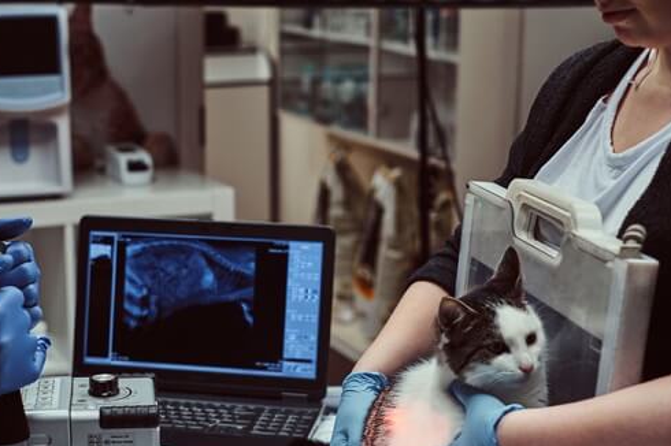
Which has the larger depth value, the laptop computer at (212, 331) or the blue latex glove at (352, 445)?
The laptop computer.

Checking: how far is the laptop keyboard at (236, 417) from the laptop computer at (212, 331)? A rough figure will do. Spell it out.
Fifteen centimetres.

